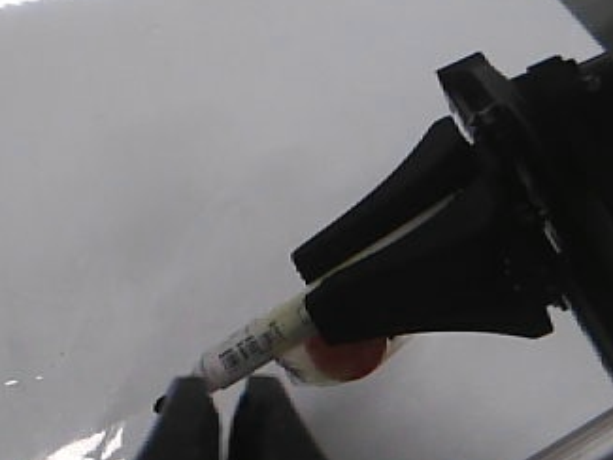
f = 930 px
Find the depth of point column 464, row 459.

The depth is 0.430 m.

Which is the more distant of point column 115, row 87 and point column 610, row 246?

It would be point column 115, row 87.

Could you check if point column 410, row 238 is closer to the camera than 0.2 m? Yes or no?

No

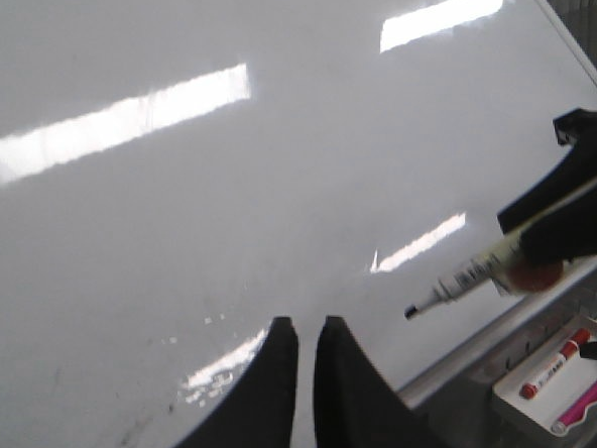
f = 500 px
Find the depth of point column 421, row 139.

The depth is 0.488 m.

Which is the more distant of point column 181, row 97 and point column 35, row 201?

It would be point column 181, row 97.

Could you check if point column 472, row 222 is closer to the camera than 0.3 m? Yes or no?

No

